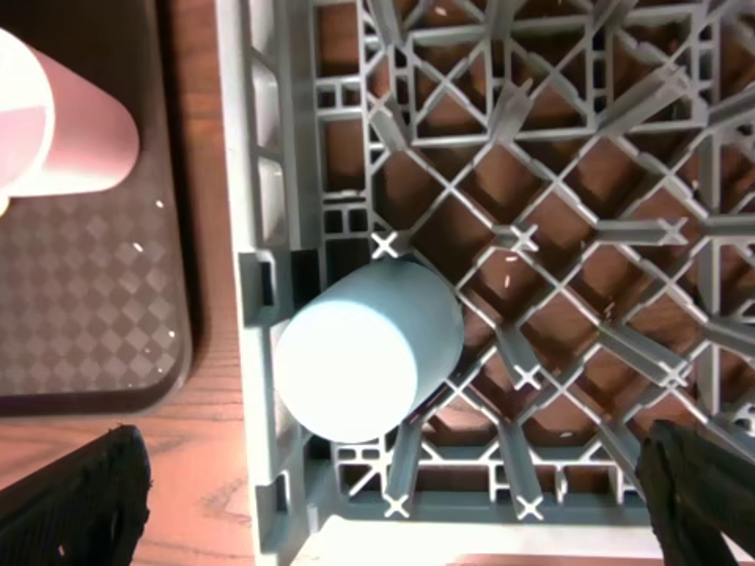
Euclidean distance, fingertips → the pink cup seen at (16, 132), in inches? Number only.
11.2
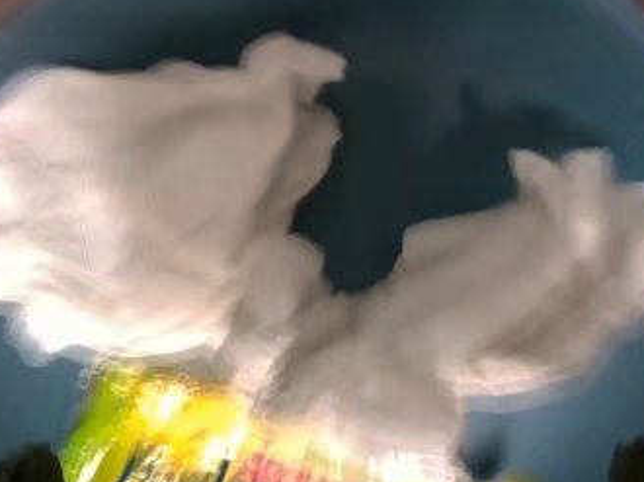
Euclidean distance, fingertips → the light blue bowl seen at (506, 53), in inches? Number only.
3.9
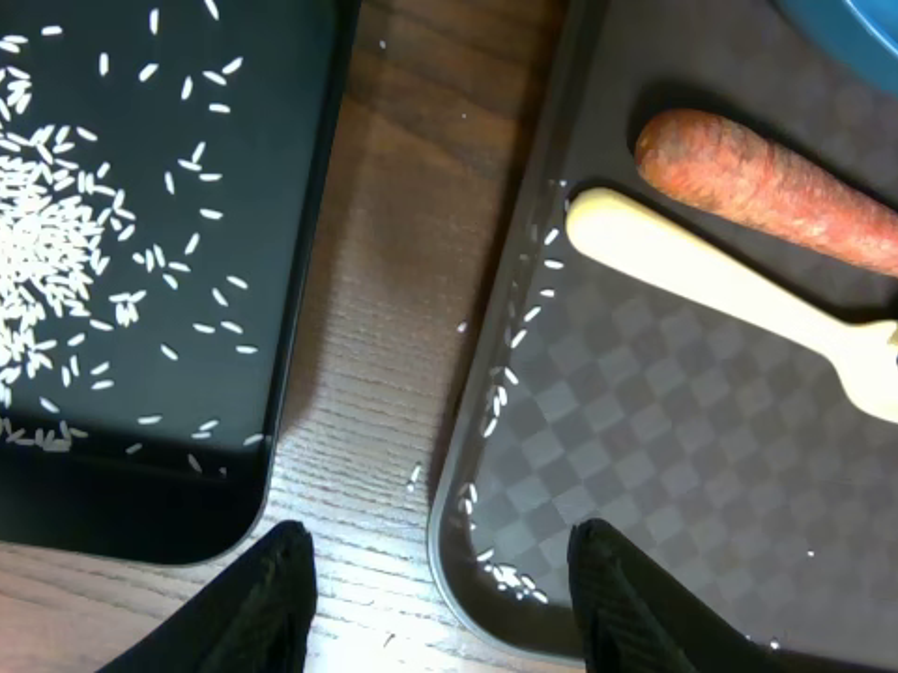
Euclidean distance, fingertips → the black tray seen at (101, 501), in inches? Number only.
5.5
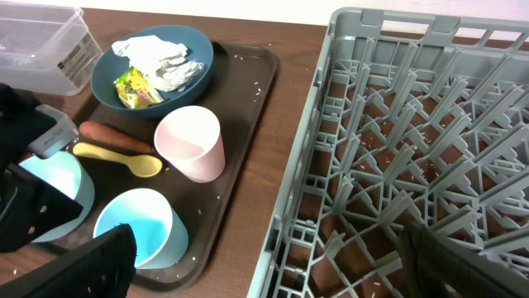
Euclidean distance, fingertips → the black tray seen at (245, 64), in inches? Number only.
16.8
